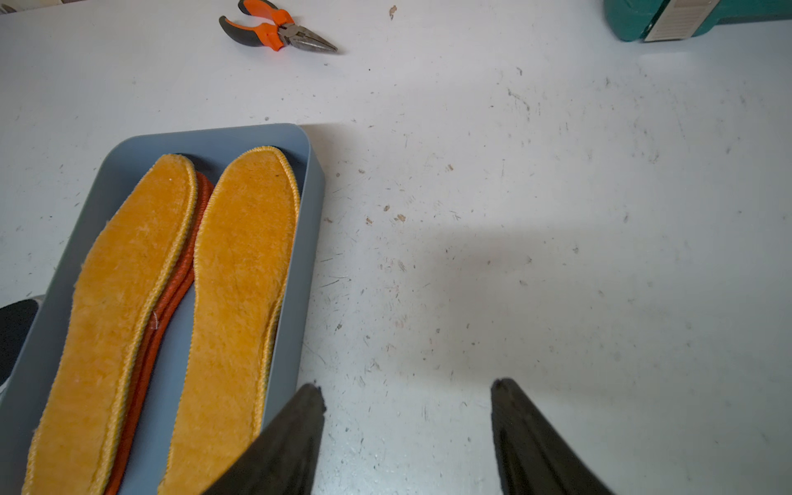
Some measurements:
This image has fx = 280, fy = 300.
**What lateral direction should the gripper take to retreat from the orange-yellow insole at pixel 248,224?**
right

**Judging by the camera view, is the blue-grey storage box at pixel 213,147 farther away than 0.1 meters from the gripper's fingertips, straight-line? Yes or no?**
yes

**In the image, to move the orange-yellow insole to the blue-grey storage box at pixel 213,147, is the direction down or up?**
up

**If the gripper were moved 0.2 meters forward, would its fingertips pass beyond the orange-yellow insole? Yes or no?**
yes

